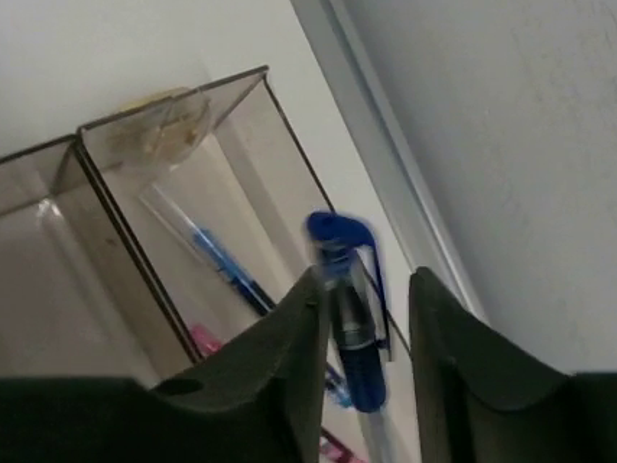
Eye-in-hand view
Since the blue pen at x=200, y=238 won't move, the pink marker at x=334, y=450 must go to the left in the image to meet it.
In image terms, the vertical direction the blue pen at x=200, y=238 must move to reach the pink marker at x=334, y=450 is down.
